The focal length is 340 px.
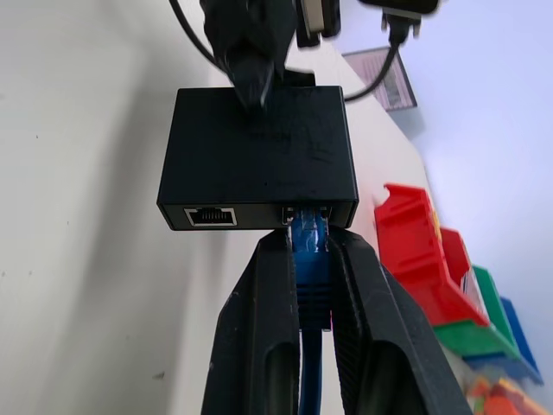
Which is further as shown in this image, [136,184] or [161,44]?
[161,44]

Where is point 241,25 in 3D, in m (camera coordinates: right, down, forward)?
(-0.011, -0.067, 0.125)

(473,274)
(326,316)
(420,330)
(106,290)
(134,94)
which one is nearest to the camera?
(420,330)

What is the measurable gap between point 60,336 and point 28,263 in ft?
0.12

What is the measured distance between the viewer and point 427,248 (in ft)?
1.24

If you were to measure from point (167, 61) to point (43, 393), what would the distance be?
23.2 centimetres

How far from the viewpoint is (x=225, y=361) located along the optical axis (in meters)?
0.06

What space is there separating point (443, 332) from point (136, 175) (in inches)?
15.73

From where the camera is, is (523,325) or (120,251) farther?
(523,325)

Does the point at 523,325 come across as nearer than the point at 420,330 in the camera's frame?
No

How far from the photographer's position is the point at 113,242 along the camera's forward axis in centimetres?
18.0

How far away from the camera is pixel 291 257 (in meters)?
0.08

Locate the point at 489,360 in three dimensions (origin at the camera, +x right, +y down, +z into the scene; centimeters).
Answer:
(28.8, 20.4, 44.7)

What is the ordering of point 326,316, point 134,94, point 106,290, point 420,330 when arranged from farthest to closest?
point 134,94, point 106,290, point 326,316, point 420,330

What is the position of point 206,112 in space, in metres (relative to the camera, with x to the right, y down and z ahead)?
(-0.023, -0.033, 0.119)

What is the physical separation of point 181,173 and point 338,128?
5.4 cm

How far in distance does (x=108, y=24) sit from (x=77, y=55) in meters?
0.05

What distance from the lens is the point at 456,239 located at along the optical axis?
1.540 ft

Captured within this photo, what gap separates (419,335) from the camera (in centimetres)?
6.1

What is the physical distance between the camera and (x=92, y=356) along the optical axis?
152mm

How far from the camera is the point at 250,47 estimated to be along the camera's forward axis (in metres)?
0.13

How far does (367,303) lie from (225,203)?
0.173 ft

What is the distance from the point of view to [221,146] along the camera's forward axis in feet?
0.37
